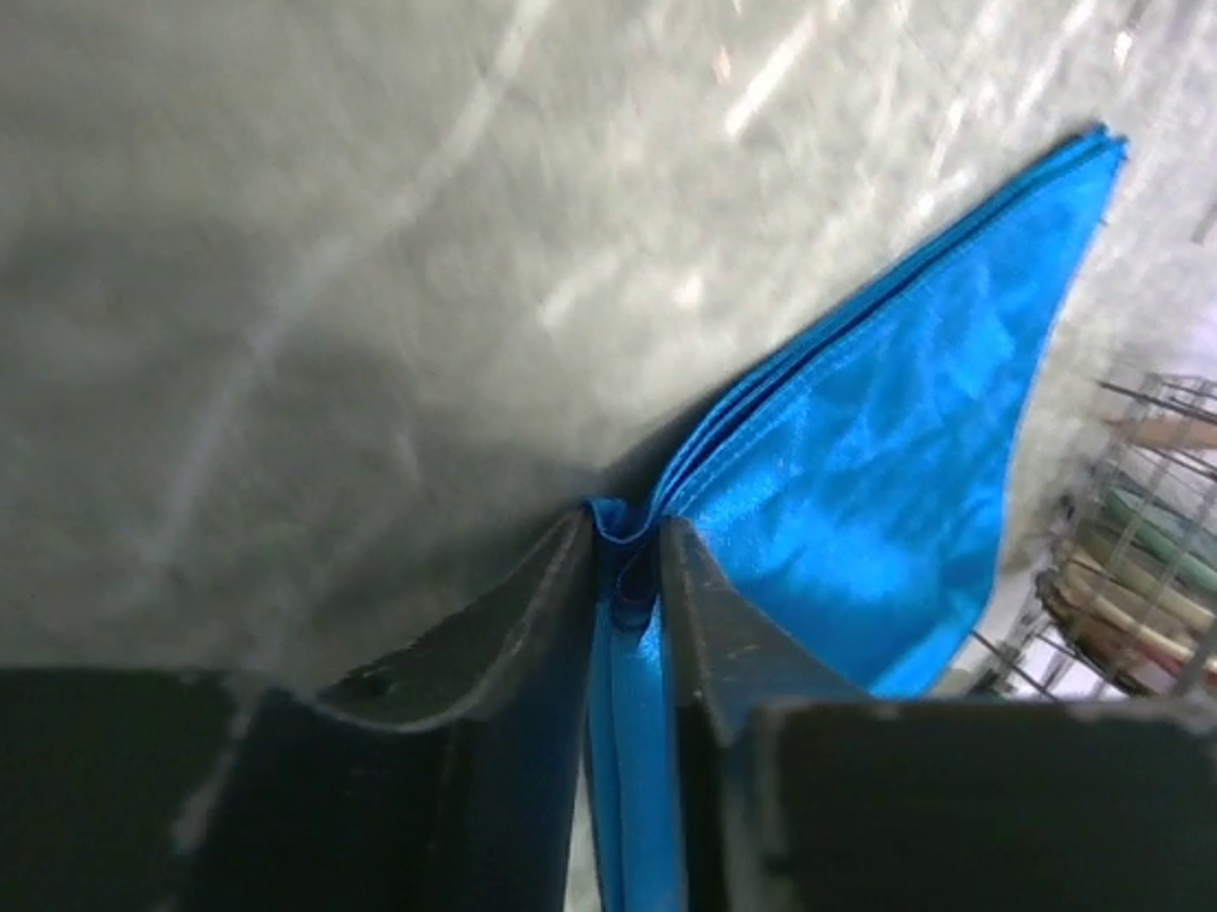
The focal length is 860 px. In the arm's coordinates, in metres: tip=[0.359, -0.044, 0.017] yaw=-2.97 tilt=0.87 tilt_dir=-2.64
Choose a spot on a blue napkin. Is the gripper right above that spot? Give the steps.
Blue napkin: pixel (840, 483)
Spot straight below the gripper: (608, 519)
Offset right in the image ≈ 0.089 m
Offset up in the image ≈ -0.047 m, after correcting for the viewing angle (in raw pixels, the point is above the landing spot)
Image right, in the arm's axes = (cos(yaw), sin(yaw)) = (cos(-2.97), sin(-2.97)) = (-0.985, -0.171)
Image up, in the arm's axes = (-sin(yaw), cos(yaw)) = (0.171, -0.985)
Move = offset right × image right + offset up × image up = 0.089 × (-0.985, -0.171) + (-0.047) × (0.171, -0.985) = (-0.096, 0.031) m
New position = tip + move = (0.359, -0.044) + (-0.096, 0.031) = (0.263, -0.013) m
Length of the move = √((-0.096)² + 0.031²) = 0.101 m
Lined up (within 0.02 m)? 0.101 ≥ 0.02, so no
